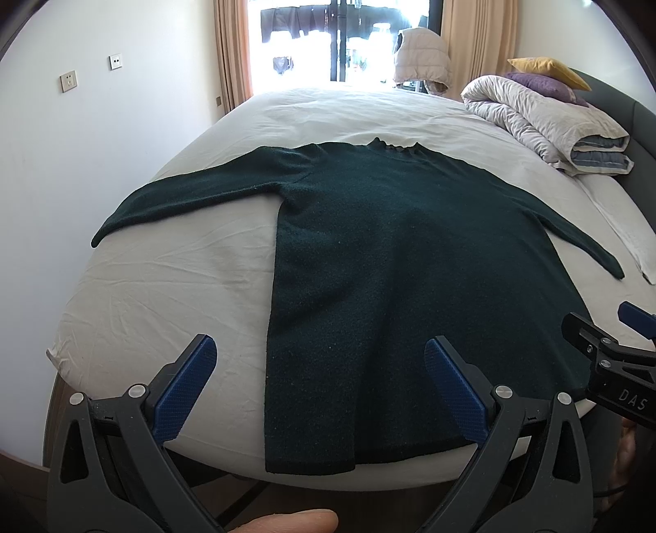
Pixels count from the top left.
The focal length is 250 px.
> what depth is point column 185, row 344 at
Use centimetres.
22.4 cm, roughly.
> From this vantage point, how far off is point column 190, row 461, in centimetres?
About 15.6 cm from the camera.
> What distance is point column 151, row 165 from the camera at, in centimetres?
About 127.6 cm.
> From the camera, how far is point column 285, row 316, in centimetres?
Maybe 25.6 cm.
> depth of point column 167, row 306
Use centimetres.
Close to 25.3 cm.
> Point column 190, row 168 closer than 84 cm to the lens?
Yes.
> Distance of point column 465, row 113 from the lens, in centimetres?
Around 100.1 cm.
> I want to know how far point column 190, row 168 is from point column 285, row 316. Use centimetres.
Estimated: 41.3 cm.
